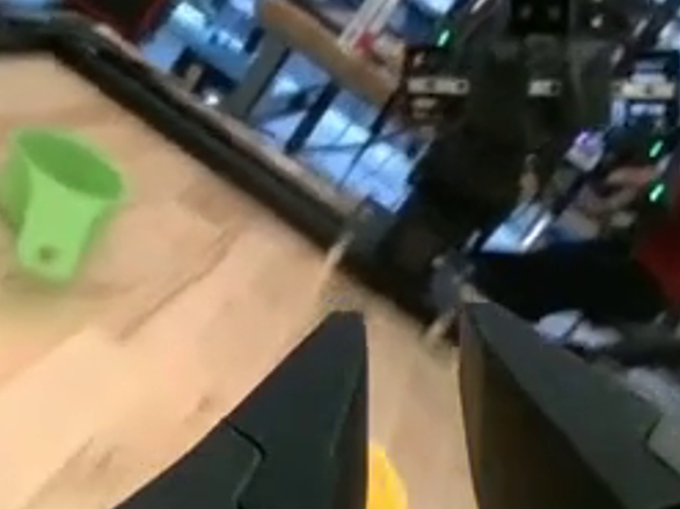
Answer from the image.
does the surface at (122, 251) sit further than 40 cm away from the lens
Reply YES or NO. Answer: YES
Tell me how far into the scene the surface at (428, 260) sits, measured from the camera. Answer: around 77.3 cm
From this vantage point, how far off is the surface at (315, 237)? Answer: around 77.2 cm
